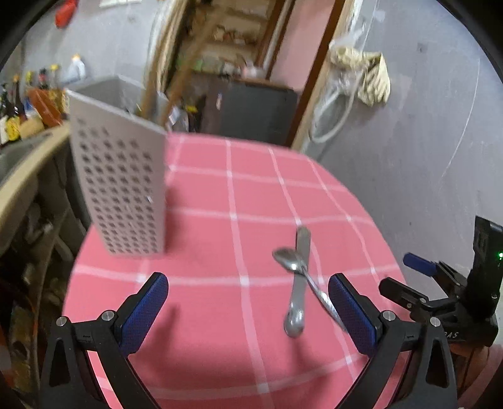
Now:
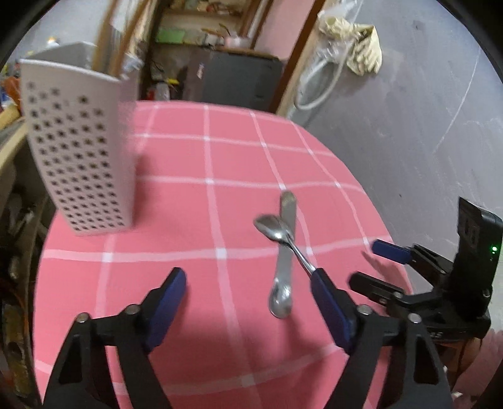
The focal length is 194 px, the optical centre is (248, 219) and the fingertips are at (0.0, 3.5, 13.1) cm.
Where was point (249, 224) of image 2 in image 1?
[269, 256]
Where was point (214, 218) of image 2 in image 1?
[238, 249]
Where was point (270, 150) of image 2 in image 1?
[287, 187]
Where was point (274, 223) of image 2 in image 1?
[290, 255]
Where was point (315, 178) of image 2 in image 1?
[328, 213]
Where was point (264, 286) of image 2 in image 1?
[280, 310]
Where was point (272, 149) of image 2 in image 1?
[289, 186]
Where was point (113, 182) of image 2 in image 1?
[153, 216]
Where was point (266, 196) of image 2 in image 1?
[284, 231]
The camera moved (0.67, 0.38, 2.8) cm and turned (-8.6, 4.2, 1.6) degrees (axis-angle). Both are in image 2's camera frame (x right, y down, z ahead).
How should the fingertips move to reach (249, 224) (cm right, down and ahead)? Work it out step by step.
In image 1: (269, 256)
Lens distortion: small
Corrected for the turn = (269, 256) rotated by (8.6, -4.2, -1.6) degrees = (255, 226)
Shift in x = 255 - 249 = 6 px, too small to triangulate
Depth: about 20.8 cm
Right of the camera = (x - centre x) * depth / focal length = (249 - 248) * 20.8 / 194 = 0.1 cm
Down from the camera = (y - centre y) * depth / focal length = (224 - 219) * 20.8 / 194 = 0.5 cm
Offset = (right, down, depth) - fingertips = (0.1, 0.5, 20.8) - (0.0, 3.5, 13.1) = (0.1, -3.0, 7.7) cm
Would closing now pinch that exact spot? no
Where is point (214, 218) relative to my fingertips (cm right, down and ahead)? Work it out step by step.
In image 1: (238, 249)
Lens distortion: small
Corrected for the turn = (238, 249) rotated by (8.6, -4.2, -1.6) degrees = (224, 220)
Shift in x = 224 - 214 = 10 px
Pixels from centre = 224 - 248 = -24 px
Depth = (focal length * move right - pixels from centre * move ahead) / shift = (194 * 0.67 - (-24) * 2.8) / 10 = (129.98 - (-67.2)) / 10 = 197.18 / 10 = 19.7 cm
Right of the camera = (x - centre x) * depth / focal length = (214 - 248) * 19.7 / 194 = -3.5 cm
Down from the camera = (y - centre y) * depth / focal length = (218 - 219) * 19.7 / 194 = -0.1 cm
Offset = (right, down, depth) - fingertips = (-3.5, -0.1, 19.7) - (0.0, 3.5, 13.1) = (-3.5, -3.6, 6.6) cm
Would closing now pinch that exact spot? no
